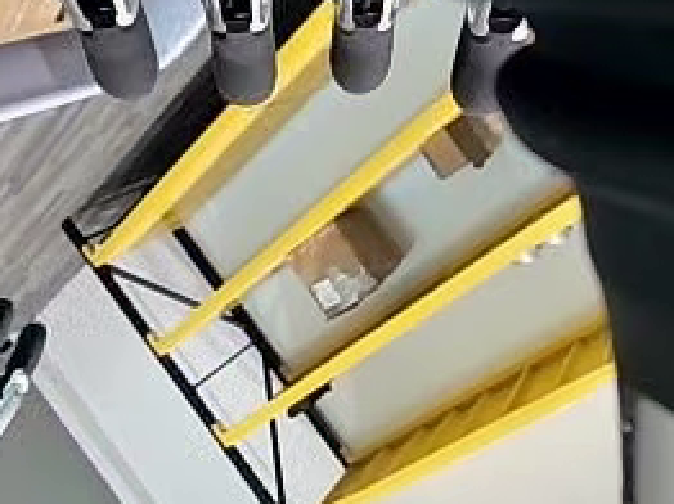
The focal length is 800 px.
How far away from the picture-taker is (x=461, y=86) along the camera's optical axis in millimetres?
170

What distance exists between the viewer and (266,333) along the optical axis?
2079 millimetres

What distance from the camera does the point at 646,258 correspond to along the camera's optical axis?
6.7 centimetres

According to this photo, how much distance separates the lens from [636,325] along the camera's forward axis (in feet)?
0.24

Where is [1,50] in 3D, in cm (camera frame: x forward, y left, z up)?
(54.5, 23.2, 14.0)

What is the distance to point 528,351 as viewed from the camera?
187.4cm

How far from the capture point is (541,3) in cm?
6.3

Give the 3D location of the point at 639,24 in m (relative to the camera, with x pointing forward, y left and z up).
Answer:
(0.058, -0.021, 0.016)

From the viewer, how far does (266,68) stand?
18.6 centimetres

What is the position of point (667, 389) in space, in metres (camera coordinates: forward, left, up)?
(0.074, -0.029, -0.012)

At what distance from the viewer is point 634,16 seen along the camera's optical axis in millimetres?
58

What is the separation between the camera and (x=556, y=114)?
6.6 centimetres
